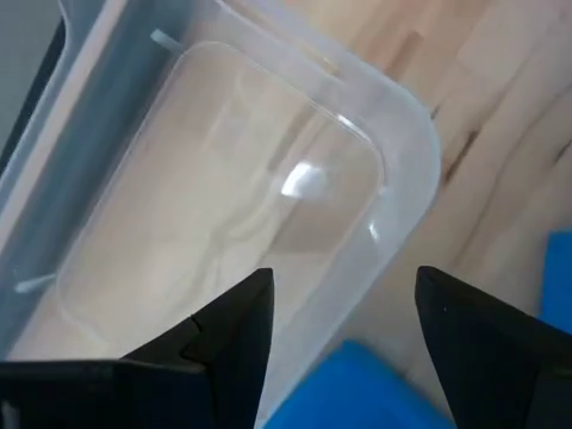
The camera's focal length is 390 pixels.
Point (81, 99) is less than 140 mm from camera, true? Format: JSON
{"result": false}
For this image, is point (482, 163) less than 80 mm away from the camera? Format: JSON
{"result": false}
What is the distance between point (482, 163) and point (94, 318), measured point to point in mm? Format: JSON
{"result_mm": 223}
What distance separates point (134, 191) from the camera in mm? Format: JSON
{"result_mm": 212}
